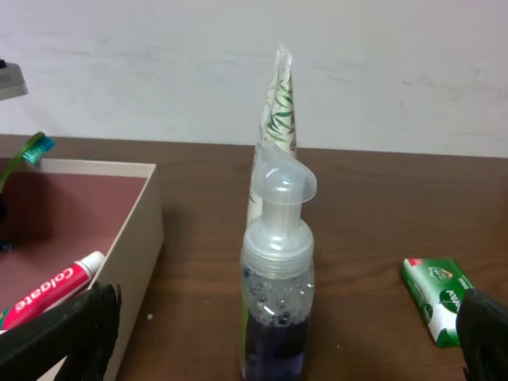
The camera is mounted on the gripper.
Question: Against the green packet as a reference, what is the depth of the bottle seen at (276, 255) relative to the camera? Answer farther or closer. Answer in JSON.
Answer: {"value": "closer"}

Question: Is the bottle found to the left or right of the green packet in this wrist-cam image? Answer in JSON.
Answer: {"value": "left"}

